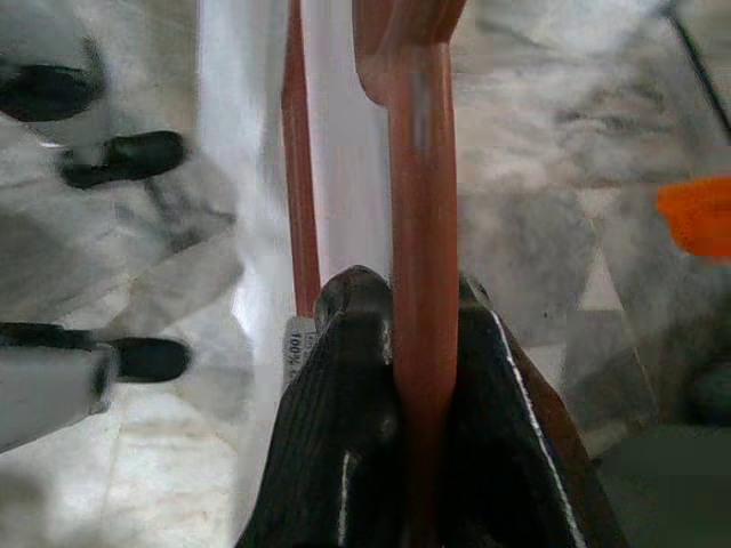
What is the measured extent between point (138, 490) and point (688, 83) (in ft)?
4.22

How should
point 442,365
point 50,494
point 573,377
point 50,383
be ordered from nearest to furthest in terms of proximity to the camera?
point 442,365
point 50,383
point 50,494
point 573,377

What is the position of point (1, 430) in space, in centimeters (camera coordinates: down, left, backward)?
(11.2, 25.2, -31.9)

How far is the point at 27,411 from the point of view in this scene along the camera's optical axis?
1.092 feet

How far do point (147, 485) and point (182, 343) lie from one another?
201mm

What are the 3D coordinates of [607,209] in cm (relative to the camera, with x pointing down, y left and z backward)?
(-11.6, -47.3, -90.5)

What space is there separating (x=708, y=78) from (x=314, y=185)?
1165mm

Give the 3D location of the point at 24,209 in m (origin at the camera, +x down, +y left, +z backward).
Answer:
(-0.084, 0.484, -0.652)

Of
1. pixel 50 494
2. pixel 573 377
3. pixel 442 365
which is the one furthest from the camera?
pixel 573 377

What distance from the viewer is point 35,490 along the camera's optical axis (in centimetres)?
61.3

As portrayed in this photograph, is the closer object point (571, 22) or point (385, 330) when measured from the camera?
point (385, 330)

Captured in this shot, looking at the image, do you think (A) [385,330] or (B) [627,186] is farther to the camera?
(B) [627,186]

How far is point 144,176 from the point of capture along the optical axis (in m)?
0.68

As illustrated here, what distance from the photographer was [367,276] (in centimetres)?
8.6

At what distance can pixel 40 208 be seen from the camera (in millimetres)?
657

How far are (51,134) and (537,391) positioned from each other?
506 millimetres

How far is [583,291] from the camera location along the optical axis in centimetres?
87.2

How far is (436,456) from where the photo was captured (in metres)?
0.06

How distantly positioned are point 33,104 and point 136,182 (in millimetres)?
340

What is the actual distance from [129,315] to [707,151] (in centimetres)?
116.5

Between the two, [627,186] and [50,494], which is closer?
[50,494]

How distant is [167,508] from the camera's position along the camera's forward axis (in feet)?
2.13

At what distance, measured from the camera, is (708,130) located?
0.99 meters
